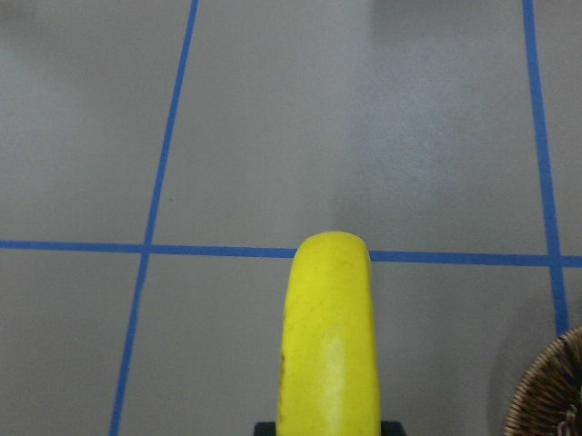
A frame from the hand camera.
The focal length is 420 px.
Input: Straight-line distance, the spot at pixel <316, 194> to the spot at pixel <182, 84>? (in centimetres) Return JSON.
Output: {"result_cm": 23.5}
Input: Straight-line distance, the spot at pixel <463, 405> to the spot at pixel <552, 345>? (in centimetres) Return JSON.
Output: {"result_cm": 8.8}
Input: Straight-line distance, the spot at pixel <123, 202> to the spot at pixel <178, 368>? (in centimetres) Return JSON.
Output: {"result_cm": 20.4}
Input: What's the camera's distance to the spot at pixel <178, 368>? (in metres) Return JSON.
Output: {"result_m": 0.415}
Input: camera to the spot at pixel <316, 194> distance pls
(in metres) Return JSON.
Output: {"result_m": 0.435}
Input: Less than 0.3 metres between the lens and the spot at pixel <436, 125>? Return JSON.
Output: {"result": false}
